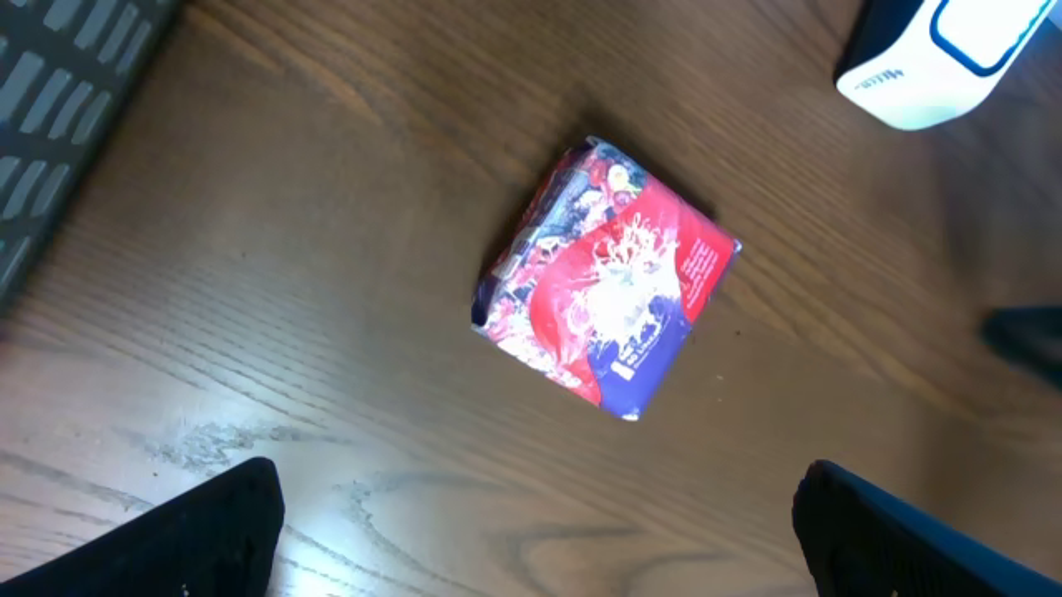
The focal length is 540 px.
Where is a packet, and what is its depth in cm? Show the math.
Location: (606, 272)
Opposite edges: (543, 373), (661, 183)
Apparent span = sqrt((661 - 543)^2 + (373 - 183)^2) = 224 px
Physical span ≈ 12.8 cm
Depth = focal length * physical span / apparent span = 540 * 12.8 / 224 = 30.9 cm
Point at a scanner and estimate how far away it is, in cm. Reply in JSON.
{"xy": [938, 60], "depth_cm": 35.9}
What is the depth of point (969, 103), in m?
0.38
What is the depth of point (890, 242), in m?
0.45
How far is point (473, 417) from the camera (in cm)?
35.0
